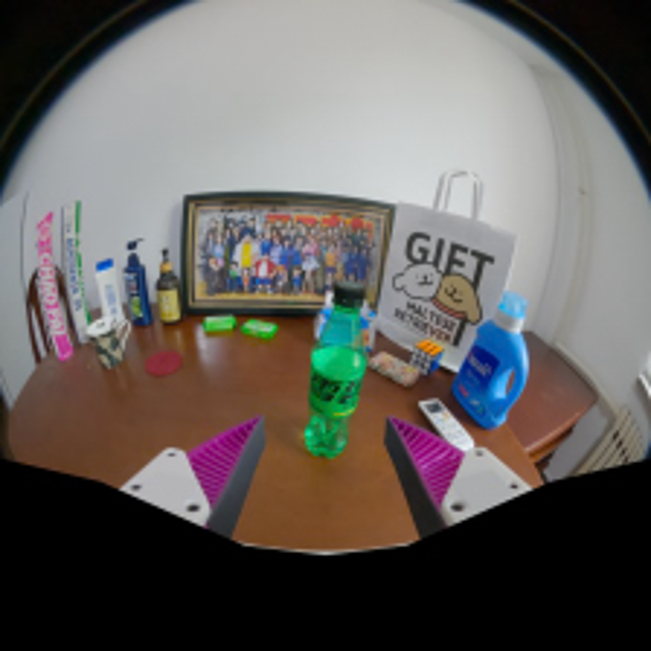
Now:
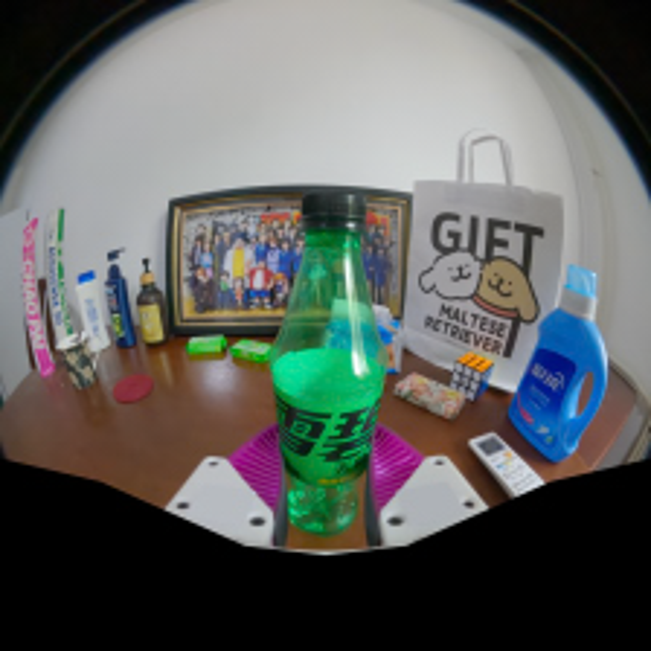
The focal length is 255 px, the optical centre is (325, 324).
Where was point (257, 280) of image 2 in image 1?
[262, 270]
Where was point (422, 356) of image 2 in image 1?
[391, 338]
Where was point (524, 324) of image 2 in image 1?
[470, 324]
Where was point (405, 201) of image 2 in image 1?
[388, 210]
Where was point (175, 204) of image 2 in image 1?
[190, 200]
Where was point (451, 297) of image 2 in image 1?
[416, 297]
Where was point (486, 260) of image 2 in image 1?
[446, 273]
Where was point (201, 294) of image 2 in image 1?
[213, 280]
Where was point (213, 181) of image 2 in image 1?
[223, 179]
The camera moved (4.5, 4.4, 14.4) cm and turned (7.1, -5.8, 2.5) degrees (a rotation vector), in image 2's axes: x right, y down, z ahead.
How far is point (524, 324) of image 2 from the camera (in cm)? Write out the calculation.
In image 1: (470, 324)
Lens distortion: too large to triangulate
Estimated depth ≈ 31.2 cm
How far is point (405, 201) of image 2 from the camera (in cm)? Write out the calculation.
In image 1: (388, 210)
Lens distortion: too large to triangulate
Estimated depth ≈ 54.7 cm
